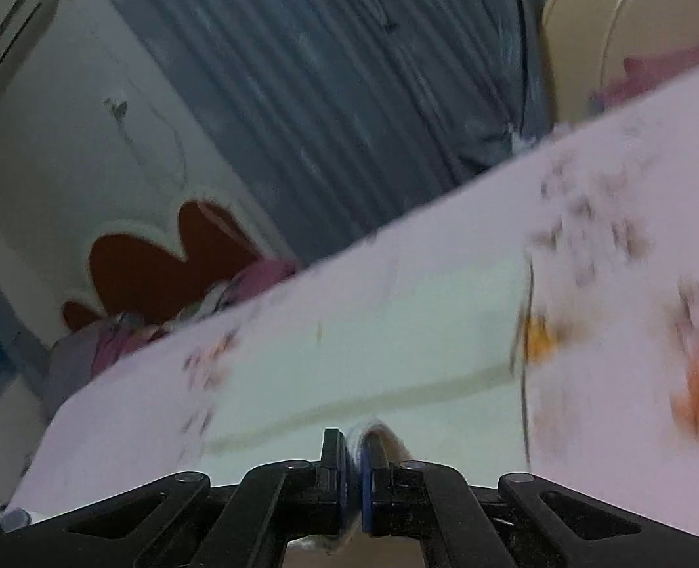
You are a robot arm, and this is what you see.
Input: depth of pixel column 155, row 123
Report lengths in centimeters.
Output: I'd estimate 188.2 cm.
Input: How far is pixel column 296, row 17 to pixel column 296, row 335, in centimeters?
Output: Somewhere around 134.7 cm.
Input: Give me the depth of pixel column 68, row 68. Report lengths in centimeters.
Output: Its depth is about 178.7 cm.
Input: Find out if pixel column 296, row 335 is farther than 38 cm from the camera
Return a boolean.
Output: true
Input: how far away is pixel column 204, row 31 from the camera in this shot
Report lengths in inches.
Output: Close to 62.7 in.
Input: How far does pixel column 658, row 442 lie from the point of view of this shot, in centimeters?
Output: 24.1 cm or so.
